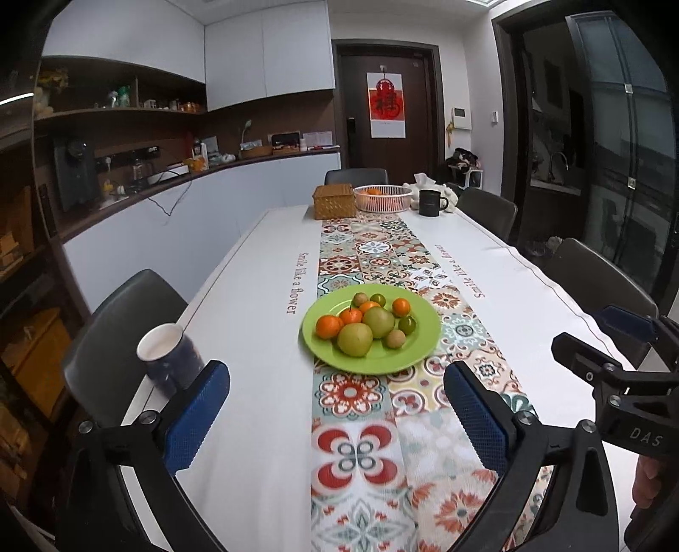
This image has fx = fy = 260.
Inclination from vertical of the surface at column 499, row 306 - 90 deg
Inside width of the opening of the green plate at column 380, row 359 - 8 inches
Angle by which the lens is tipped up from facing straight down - 61 deg
